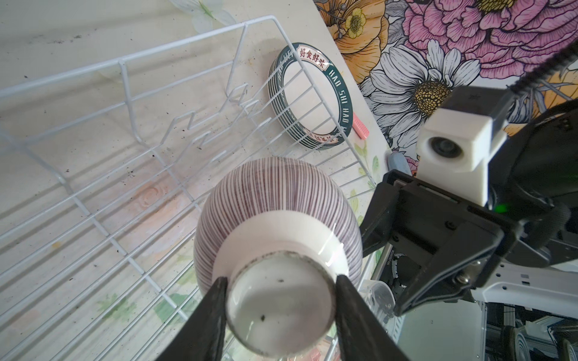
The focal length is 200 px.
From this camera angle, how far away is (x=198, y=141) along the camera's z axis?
11.67 inches

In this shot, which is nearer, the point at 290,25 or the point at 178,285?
the point at 178,285

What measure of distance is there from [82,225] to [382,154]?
62.1 centimetres

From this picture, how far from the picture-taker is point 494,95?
0.398 ft

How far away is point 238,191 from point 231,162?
0.215 m

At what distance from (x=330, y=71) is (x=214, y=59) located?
0.800 feet

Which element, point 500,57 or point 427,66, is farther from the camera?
point 427,66

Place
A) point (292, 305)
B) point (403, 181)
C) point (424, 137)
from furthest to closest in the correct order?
point (403, 181)
point (424, 137)
point (292, 305)

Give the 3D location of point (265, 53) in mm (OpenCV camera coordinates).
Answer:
(-33, -225, 407)

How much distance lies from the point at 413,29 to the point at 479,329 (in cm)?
91.3

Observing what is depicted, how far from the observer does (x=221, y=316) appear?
81 mm

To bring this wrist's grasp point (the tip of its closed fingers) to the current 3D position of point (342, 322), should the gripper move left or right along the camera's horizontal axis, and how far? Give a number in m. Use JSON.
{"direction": "right", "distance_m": 0.026}

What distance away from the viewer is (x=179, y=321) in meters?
0.240

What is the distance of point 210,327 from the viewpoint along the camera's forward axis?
72 millimetres

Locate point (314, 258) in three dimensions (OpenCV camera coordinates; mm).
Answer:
(14, 34, 87)

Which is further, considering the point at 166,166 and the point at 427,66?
the point at 427,66

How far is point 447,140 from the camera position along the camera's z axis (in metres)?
0.138

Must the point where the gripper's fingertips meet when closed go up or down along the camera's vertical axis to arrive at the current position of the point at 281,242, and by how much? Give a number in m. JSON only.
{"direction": "up", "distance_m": 0.022}

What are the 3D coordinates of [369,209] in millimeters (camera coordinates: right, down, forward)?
(79, 30, 184)

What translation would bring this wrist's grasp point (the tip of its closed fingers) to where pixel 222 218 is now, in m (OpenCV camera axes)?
(-0.032, -0.028, 0.017)

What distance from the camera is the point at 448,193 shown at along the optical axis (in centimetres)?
17.5

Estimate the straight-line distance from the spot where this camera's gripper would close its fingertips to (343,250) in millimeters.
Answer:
40

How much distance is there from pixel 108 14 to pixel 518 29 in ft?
2.325

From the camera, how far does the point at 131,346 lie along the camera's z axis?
0.699 feet

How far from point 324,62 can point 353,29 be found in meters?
0.240

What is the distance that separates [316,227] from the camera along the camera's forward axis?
10.5 centimetres

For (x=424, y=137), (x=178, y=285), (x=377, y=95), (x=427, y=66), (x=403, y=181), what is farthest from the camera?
(x=377, y=95)
